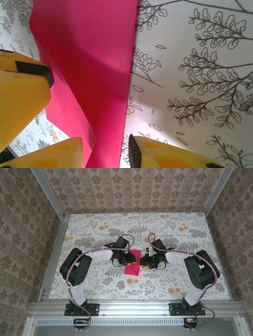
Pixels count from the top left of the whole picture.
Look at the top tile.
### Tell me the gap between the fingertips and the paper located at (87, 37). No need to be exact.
I'd put it at 6 cm.

